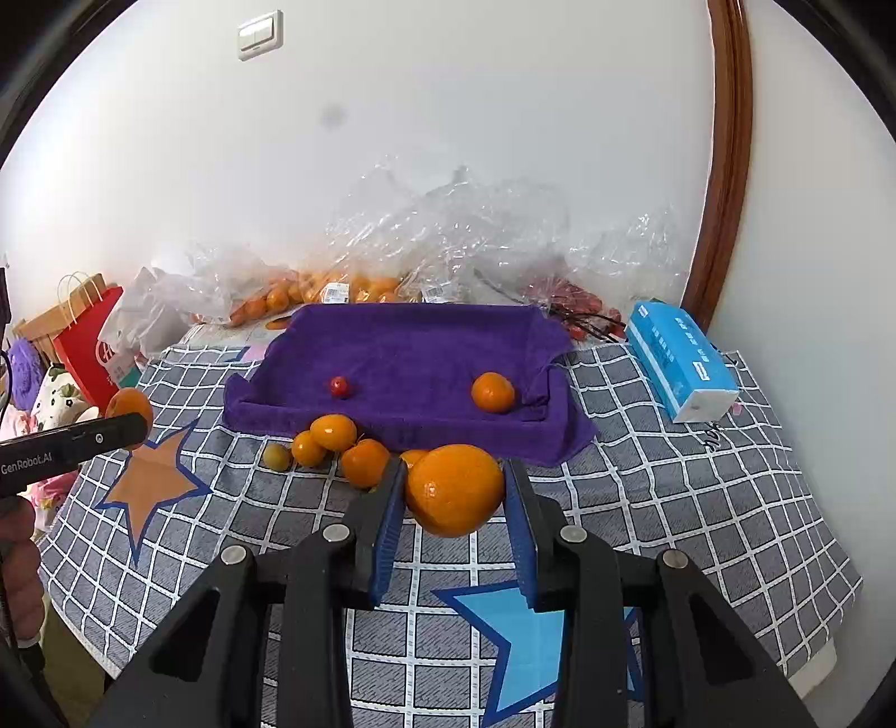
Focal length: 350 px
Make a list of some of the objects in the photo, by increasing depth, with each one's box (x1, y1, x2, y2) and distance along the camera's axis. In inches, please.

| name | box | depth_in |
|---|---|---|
| blue tissue pack | [626, 301, 739, 423] | 11.5 |
| small red fruit | [330, 376, 351, 399] | 13.9 |
| purple towel | [223, 304, 596, 466] | 15.4 |
| clear plastic bag | [149, 244, 310, 326] | 16.1 |
| clear plastic bag | [554, 208, 690, 320] | 17.4 |

